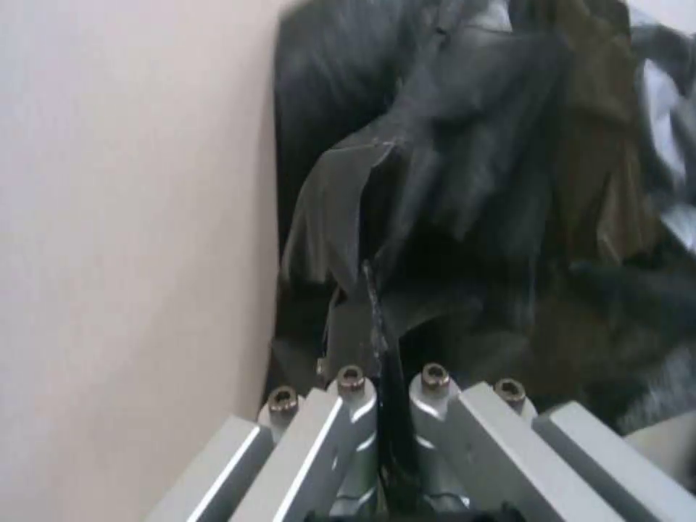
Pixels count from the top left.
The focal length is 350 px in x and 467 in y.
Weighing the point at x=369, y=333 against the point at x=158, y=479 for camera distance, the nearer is the point at x=369, y=333.
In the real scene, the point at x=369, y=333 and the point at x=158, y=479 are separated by 32.3 cm, point to point.
